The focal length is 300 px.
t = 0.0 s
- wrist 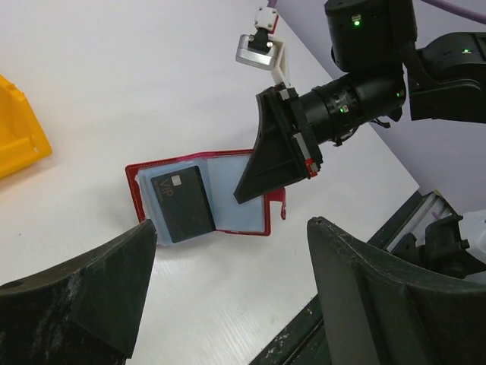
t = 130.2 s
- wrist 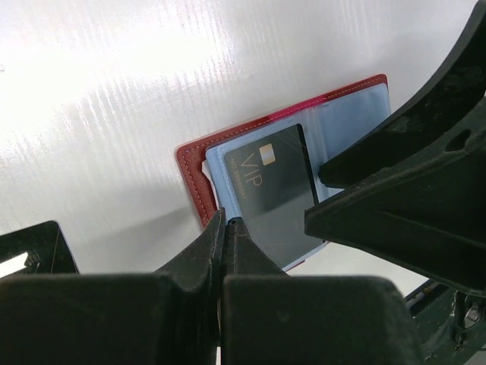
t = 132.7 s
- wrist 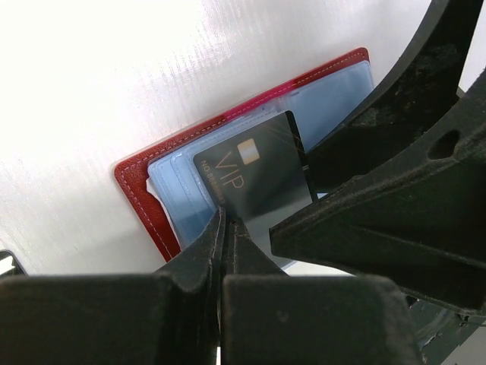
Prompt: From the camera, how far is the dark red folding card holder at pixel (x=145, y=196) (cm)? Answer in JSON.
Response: {"result_cm": 14.0}

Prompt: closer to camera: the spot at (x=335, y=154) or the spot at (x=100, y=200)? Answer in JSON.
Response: {"result": "spot at (x=100, y=200)"}

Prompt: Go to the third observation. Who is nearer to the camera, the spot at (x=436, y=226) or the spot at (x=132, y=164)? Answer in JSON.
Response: {"result": "spot at (x=436, y=226)"}

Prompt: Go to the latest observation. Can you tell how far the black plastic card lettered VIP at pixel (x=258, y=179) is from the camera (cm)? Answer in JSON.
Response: {"result_cm": 15.2}

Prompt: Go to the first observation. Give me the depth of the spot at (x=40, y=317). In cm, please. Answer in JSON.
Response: {"result_cm": 6.4}

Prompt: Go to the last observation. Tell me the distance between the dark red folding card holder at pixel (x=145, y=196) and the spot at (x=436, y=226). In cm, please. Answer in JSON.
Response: {"result_cm": 11.9}

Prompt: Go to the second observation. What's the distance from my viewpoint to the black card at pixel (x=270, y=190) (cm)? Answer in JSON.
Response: {"result_cm": 17.9}

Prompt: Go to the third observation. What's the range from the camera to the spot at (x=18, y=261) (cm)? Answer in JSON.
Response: {"result_cm": 12.2}

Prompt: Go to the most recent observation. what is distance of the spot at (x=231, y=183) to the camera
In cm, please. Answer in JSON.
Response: {"result_cm": 14.7}

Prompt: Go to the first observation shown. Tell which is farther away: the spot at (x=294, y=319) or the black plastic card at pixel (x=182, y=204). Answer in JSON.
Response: {"result": "spot at (x=294, y=319)"}

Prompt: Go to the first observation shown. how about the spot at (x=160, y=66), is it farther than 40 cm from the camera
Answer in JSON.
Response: {"result": true}

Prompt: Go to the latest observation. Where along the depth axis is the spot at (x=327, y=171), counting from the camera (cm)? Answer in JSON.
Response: {"result_cm": 16.2}

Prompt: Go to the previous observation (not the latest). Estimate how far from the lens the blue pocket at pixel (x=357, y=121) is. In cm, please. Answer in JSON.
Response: {"result_cm": 20.3}

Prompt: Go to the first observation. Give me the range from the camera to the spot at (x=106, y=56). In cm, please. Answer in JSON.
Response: {"result_cm": 48.1}

